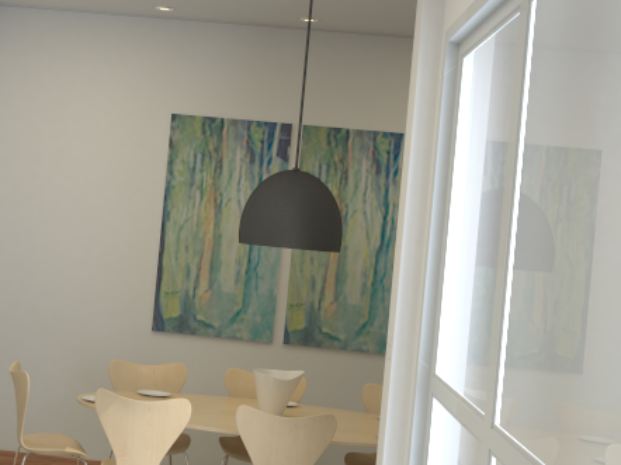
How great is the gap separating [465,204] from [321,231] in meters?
2.20

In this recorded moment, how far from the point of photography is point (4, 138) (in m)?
8.48

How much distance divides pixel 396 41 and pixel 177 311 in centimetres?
237

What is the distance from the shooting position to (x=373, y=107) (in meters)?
8.58

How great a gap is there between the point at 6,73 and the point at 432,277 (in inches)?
170

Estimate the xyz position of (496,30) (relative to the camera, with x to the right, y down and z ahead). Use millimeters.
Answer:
(651, -716, 4487)

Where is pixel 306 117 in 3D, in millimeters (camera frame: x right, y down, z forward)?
(-26, -790, 8566)

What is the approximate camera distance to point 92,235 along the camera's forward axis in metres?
8.51

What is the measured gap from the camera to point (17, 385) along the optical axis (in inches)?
269

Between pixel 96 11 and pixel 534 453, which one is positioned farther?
pixel 96 11

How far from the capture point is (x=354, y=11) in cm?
781

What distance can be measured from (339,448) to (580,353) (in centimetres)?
572

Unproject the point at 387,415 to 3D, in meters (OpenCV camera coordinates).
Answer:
(0.32, 0.78, 5.46)

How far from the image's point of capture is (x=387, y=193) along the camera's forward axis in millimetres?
8566

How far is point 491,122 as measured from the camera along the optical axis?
4.46 m

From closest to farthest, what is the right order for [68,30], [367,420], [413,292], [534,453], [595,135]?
[595,135], [534,453], [413,292], [367,420], [68,30]

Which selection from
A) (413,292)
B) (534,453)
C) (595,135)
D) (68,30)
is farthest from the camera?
(68,30)

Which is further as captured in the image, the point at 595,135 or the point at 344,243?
the point at 344,243

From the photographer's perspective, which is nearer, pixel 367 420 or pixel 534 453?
pixel 534 453

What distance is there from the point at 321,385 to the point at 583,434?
571 centimetres

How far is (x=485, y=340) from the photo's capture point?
4213mm

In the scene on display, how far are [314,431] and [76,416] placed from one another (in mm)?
2694

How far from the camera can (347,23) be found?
8241 mm
